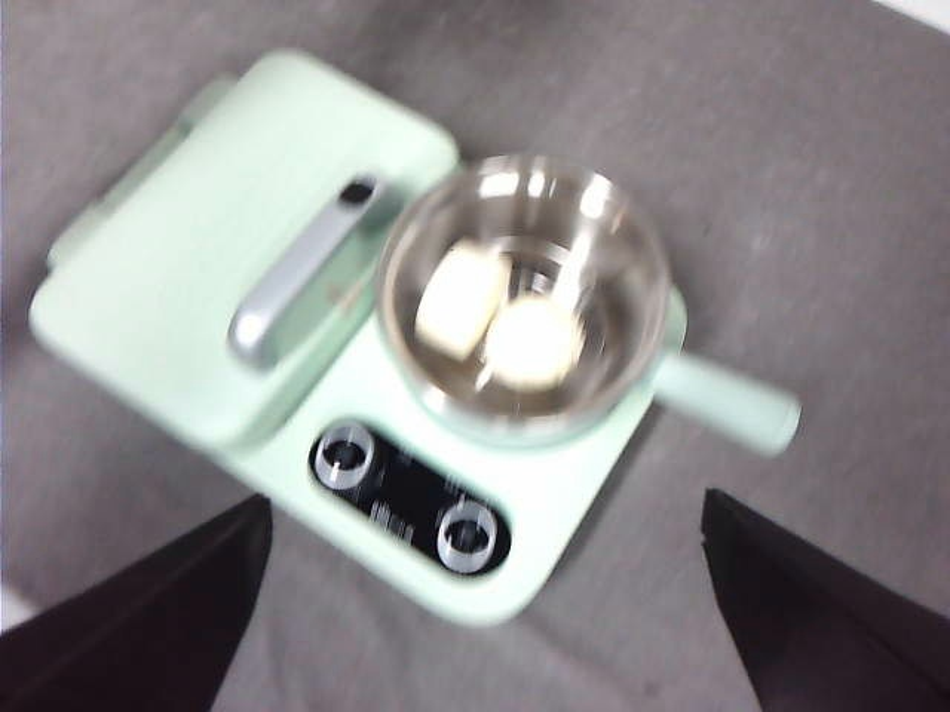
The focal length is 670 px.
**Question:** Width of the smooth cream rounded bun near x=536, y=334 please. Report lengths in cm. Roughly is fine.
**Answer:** It's about 5 centimeters across.

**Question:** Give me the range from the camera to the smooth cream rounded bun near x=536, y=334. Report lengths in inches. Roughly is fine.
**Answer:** Looks like 14 inches.

